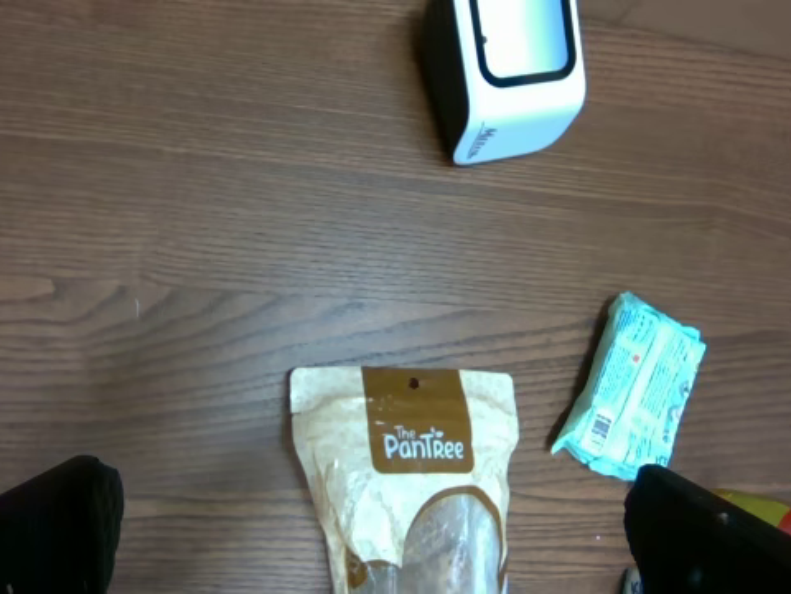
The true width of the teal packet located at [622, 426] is 0.07 metres.
